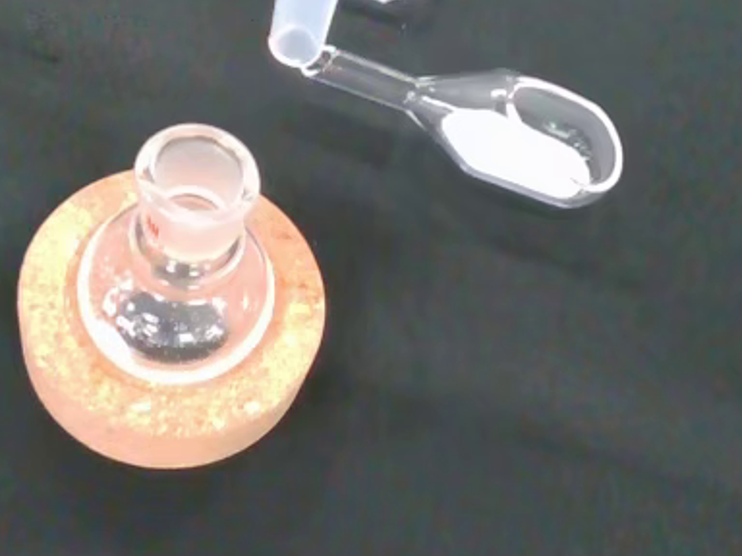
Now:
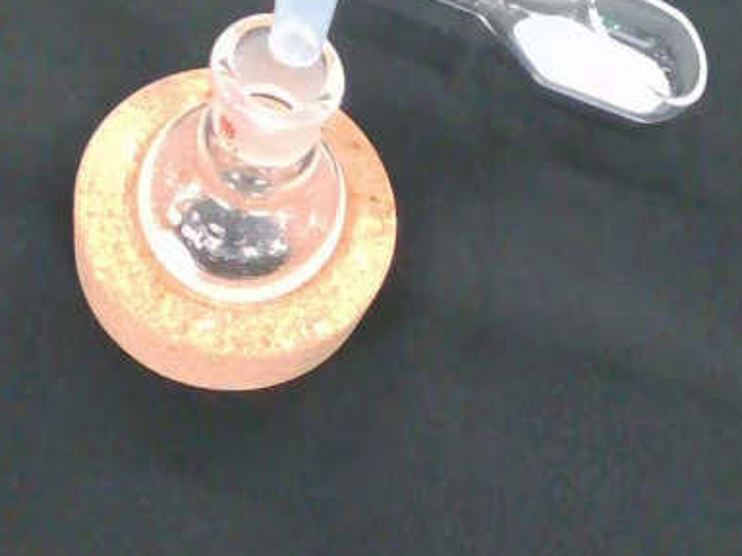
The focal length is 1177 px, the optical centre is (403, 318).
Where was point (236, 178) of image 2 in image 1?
[170, 271]
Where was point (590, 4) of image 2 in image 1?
[508, 101]
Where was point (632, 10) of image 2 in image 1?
[551, 105]
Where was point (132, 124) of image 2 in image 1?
[73, 221]
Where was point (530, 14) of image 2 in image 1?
[455, 110]
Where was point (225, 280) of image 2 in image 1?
[161, 365]
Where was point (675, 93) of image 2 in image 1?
[593, 180]
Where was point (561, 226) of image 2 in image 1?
[487, 306]
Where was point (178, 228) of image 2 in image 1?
[113, 318]
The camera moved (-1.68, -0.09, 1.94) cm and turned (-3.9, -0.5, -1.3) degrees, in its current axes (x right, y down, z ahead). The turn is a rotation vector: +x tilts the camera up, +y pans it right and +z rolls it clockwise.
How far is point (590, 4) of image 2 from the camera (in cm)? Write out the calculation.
In image 1: (508, 101)
Lens distortion: small
Without the rotation = (508, 101) rotated by (3.9, 0.5, 1.3) degrees = (526, 19)
Disparity in x = 526 − 590 = -64 px
Pixels from centre = 526 − 403 = 123 px
Depth = (focal length × move right − pixels from centre × move ahead) / disparity = (1177 × (-1.68) − 123 × 1.94) / (-64) = (-1977.36 − 238.62) / (-64) = -2215.98 / (-64) = 34.6 cm
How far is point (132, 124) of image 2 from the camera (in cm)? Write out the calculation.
In image 1: (73, 221)
Lens distortion: small
Without the rotation = (73, 221) rotated by (3.9, 0.5, 1.3) degrees = (85, 133)
Disparity in x = 85 − 132 = -47 px
Pixels from centre = 85 − 403 = -318 px
Depth = (focal length × move right − pixels from centre × move ahead) / disparity = (1177 × (-1.68) − (-318) × 1.94) / (-47) = (-1977.36 − (-616.92)) / (-47) = -1360.44 / (-47) = 28.9 cm
